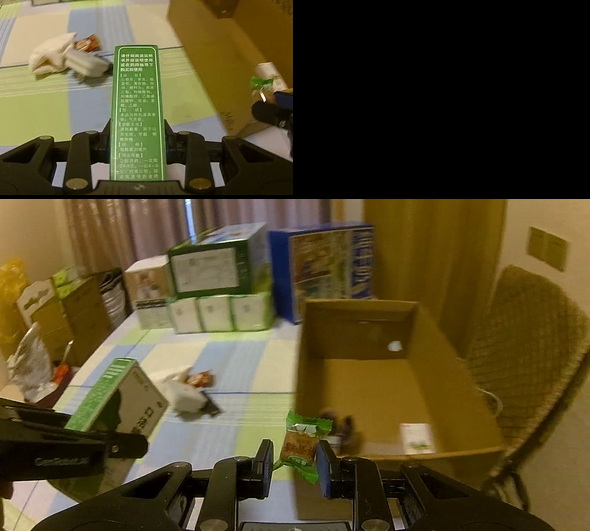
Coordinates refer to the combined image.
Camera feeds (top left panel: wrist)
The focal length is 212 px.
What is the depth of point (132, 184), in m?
0.061
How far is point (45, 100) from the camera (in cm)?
33.1
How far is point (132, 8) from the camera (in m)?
0.533
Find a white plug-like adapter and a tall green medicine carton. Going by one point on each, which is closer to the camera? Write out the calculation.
White plug-like adapter: pixel (87, 65), depth ≈ 32.6 cm
Tall green medicine carton: pixel (137, 108), depth ≈ 11.7 cm
Comparison: 11.7 < 32.6
Closer to the camera: tall green medicine carton
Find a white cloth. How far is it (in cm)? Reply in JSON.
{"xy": [51, 54], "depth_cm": 34.5}
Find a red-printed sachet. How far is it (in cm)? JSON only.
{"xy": [89, 42], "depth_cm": 40.8}
